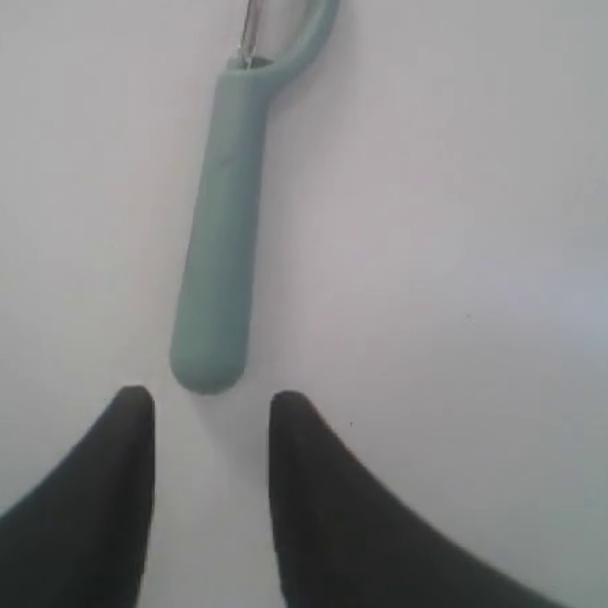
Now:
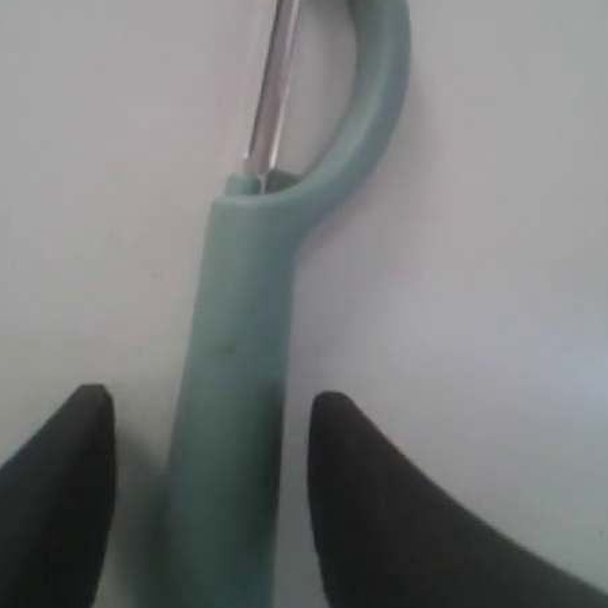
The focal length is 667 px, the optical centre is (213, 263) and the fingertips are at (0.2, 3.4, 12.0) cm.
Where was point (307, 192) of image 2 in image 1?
[278, 67]
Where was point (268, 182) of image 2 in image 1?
[252, 63]
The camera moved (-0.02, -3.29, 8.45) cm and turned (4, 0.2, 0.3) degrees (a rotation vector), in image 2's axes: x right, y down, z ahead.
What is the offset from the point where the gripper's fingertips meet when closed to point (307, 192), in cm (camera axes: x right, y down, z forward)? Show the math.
Same point in image 1: (278, 67)
Lens distortion: small
Without the rotation = (278, 67) rotated by (-4, -0.2, -0.3) degrees = (274, 116)
Parallax in y = 116 - 192 = -76 px
Pixels from centre = 116 - 263 = -147 px
Depth = (focal length * move down - pixels from centre * move ahead) / parallax = (667 * (-3.29) - (-147) * 8.45) / (-76) = (-2194.43 - (-1242.15)) / (-76) = -952.28 / (-76) = 12.5 cm
Right of the camera = (x - centre x) * depth / focal length = (307 - 213) * 12.5 / 667 = 1.8 cm
Down from the camera = (y - centre y) * depth / focal length = (192 - 263) * 12.5 / 667 = -1.3 cm
Offset = (right, down, depth) - fingertips = (1.8, -1.3, 12.5) - (0.2, 3.4, 12.0) = (1.6, -4.7, 0.5) cm
Would closing now pinch that exact spot? no
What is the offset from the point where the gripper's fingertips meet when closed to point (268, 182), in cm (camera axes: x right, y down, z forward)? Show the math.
Same point in image 1: (252, 63)
Lens distortion: small
Without the rotation = (252, 63) rotated by (-4, -0.2, -0.3) degrees = (248, 113)
Parallax in y = 113 - 182 = -69 px
Pixels from centre = 113 - 263 = -150 px
Depth = (focal length * move down - pixels from centre * move ahead) / parallax = (667 * (-3.29) - (-150) * 8.45) / (-69) = (-2194.43 - (-1267.5)) / (-69) = -926.93 / (-69) = 13.4 cm
Right of the camera = (x - centre x) * depth / focal length = (268 - 213) * 13.4 / 667 = 1.1 cm
Down from the camera = (y - centre y) * depth / focal length = (182 - 263) * 13.4 / 667 = -1.6 cm
Offset = (right, down, depth) - fingertips = (1.1, -1.6, 13.4) - (0.2, 3.4, 12.0) = (0.9, -5.0, 1.4) cm
Would closing now pinch that exact spot? no
